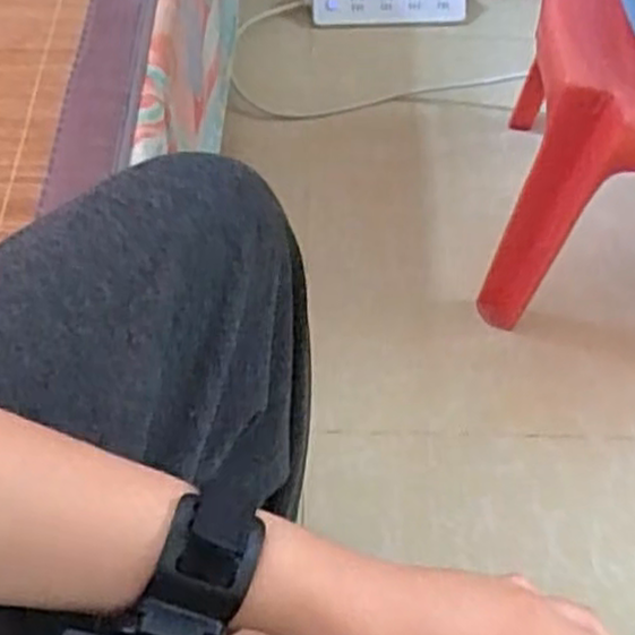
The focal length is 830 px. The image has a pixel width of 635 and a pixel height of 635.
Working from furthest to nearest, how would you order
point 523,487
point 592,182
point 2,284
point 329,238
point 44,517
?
point 329,238, point 523,487, point 592,182, point 2,284, point 44,517

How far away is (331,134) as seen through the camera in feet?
3.521

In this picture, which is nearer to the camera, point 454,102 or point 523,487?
point 523,487

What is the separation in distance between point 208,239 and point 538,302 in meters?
0.605

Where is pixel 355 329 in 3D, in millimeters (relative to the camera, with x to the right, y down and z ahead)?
(44, 12, 950)

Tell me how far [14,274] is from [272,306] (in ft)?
0.456

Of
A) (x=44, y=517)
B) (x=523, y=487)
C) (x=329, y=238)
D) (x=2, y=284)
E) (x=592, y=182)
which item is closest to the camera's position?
(x=44, y=517)

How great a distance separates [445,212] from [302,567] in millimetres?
751

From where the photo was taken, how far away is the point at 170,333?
41.2 centimetres

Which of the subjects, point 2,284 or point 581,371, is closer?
point 2,284

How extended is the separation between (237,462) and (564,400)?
0.534 metres

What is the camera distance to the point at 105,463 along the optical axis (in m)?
0.344

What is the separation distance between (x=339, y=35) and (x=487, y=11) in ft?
0.748

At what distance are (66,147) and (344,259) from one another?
449mm

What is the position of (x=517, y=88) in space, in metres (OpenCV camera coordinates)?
(0.267, -0.304, 1.075)

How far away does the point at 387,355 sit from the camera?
3.054ft

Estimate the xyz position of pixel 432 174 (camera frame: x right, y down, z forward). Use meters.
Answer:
(0.149, -0.184, 1.053)

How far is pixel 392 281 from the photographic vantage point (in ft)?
3.229

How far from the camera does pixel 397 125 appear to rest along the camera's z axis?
42.89 inches

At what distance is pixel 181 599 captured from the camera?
12.92 inches

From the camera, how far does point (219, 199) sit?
0.441 metres

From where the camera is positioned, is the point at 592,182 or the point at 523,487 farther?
the point at 523,487

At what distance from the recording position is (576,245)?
3.263ft
